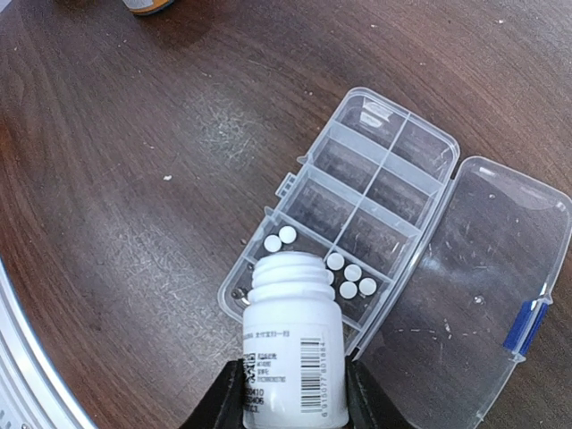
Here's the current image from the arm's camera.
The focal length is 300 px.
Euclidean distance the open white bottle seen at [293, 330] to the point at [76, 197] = 6.7in.
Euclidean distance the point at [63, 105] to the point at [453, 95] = 11.0in.
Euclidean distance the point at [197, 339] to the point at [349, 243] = 3.6in.
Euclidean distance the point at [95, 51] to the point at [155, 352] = 9.1in.
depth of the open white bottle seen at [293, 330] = 3.1in.
